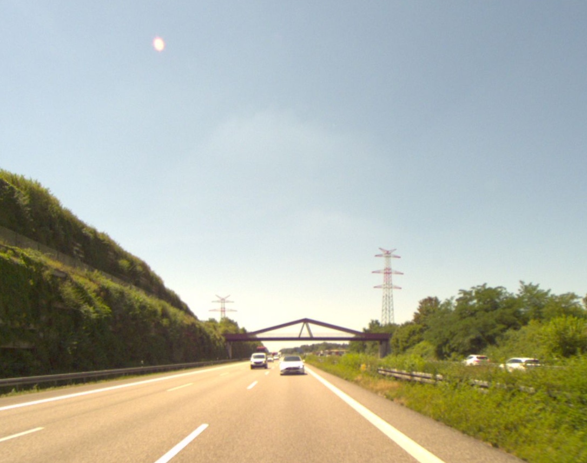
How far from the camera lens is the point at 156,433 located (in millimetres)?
9956

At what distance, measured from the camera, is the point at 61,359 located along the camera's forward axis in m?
32.6

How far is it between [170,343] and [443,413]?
5853 centimetres

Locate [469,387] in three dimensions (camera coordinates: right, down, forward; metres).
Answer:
(4.36, 3.81, 11.75)

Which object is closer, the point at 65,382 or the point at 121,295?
the point at 65,382

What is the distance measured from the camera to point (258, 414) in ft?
41.6

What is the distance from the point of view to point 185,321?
74.8 metres

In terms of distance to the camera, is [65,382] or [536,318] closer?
[65,382]

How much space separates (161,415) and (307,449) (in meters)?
6.87

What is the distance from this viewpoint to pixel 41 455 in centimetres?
793

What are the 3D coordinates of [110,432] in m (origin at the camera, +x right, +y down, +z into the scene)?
(-4.14, 4.42, 10.20)

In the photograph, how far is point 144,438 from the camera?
30.2 feet

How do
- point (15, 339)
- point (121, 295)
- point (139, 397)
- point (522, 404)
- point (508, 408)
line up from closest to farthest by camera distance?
1. point (522, 404)
2. point (508, 408)
3. point (139, 397)
4. point (15, 339)
5. point (121, 295)

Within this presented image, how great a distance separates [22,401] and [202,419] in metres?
10.9

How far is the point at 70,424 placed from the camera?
11567 millimetres

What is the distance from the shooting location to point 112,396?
1998 cm

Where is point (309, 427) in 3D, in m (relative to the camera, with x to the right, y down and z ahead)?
(0.35, 4.21, 10.04)

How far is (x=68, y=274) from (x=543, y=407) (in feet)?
124

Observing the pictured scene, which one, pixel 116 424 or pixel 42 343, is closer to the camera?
pixel 116 424

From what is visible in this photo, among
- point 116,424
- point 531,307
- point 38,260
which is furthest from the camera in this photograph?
point 531,307

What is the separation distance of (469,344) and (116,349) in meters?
47.8

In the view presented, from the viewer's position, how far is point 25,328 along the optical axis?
2982cm

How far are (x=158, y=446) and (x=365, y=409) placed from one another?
6.46 meters
